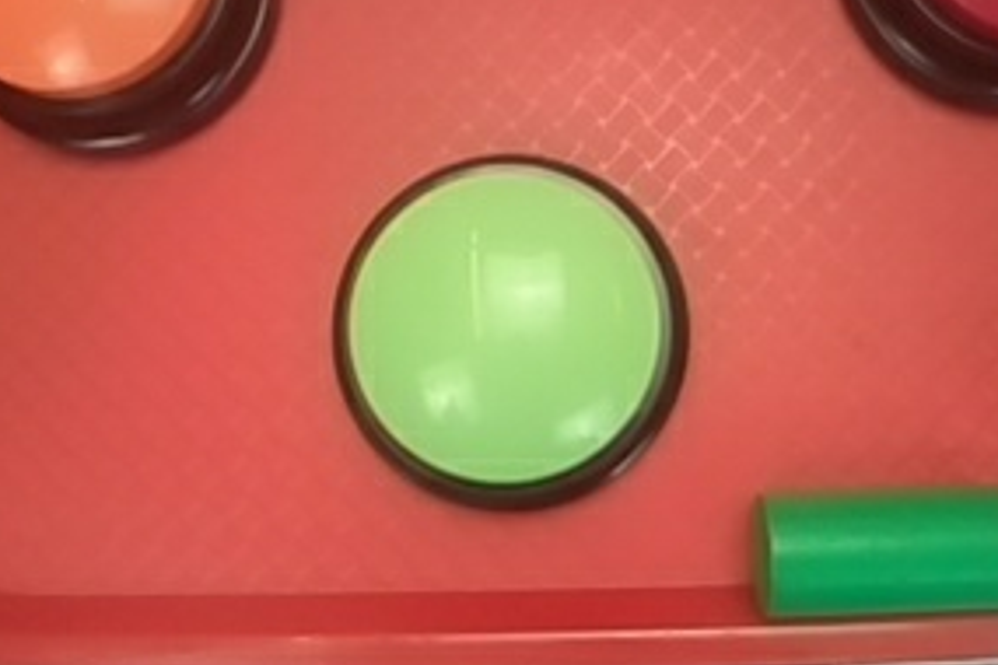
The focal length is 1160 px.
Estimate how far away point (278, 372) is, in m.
0.293
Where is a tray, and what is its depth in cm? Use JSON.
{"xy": [236, 586], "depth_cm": 29.0}
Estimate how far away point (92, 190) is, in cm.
29.5
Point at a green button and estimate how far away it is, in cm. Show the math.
Pixel: (509, 334)
Opposite edges: (509, 159), (509, 505)
Apparent size = 505 − 159 = 346 px
Real size ≈ 8.0 cm
Depth = focal length × real size ÷ apparent size = 1160 × 8.0 ÷ 346 = 26.8 cm
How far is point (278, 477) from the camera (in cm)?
29.1
